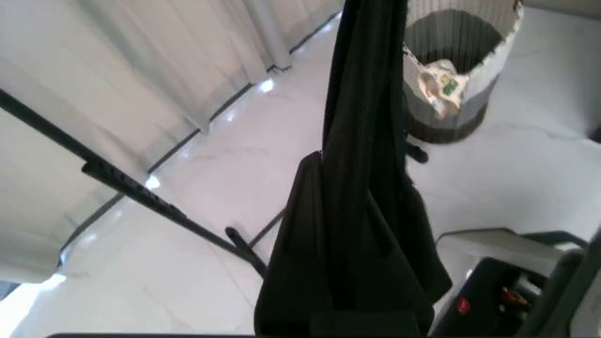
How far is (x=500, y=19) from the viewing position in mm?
891

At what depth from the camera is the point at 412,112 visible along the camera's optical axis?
41.39 inches

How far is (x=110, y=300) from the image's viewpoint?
122.3 cm

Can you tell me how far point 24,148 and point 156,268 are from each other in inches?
26.28

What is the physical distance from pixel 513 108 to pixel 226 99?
1273 millimetres

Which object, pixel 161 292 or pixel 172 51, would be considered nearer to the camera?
pixel 161 292

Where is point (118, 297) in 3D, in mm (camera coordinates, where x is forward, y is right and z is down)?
(1221, -729, 513)

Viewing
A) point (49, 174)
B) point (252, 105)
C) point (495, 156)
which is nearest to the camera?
point (495, 156)

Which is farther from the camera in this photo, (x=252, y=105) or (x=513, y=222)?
(x=252, y=105)

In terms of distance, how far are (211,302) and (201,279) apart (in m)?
0.105

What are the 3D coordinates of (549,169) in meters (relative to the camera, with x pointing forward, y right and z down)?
(1.005, 0.832, -0.003)

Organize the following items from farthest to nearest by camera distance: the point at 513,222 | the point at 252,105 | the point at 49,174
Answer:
the point at 252,105, the point at 49,174, the point at 513,222

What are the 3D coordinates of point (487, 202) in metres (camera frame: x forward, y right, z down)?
(1.011, 0.627, 0.107)

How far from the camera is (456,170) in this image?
109.3 centimetres

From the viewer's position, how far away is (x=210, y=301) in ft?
3.636

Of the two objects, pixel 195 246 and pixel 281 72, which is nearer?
pixel 195 246

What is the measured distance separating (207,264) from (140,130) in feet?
2.299

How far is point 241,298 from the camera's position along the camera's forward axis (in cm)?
108.2

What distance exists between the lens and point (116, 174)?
22.72 inches

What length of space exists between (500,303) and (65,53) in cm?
150.8

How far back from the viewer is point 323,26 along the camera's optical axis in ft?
5.602

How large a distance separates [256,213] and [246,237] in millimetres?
102

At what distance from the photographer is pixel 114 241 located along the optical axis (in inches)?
54.11
